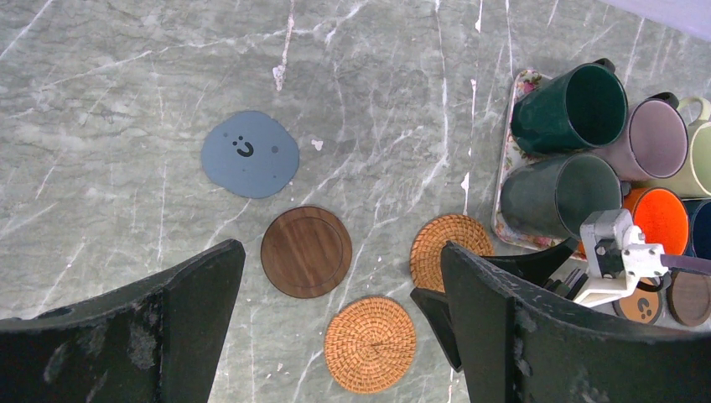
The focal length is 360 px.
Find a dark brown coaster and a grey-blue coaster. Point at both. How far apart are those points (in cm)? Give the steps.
Dark brown coaster: at (307, 249), depth ~ 35.8 cm
Grey-blue coaster: at (250, 149), depth ~ 35.0 cm
Gap in the image plane ~ 11.2 cm
Depth gap = 35.8 - 35.0 = 0.8 cm
Distance = sqrt(gap in the image plane**2 + depth gap**2) = sqrt(11.2**2 + 0.8**2) = 11.2 cm
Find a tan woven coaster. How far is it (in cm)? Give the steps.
Position in the image: (369, 350)
Edges: (324, 345), (415, 345)
Size in pixels = 415 - 324 = 91 px
Real size ~ 9.8 cm
Depth = focal length * real size / size in pixels = 360 * 9.8 / 91 = 38.8 cm
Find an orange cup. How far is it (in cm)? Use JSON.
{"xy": [655, 206], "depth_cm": 39.6}
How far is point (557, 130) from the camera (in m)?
0.372
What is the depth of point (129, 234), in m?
0.318
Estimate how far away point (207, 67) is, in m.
0.344
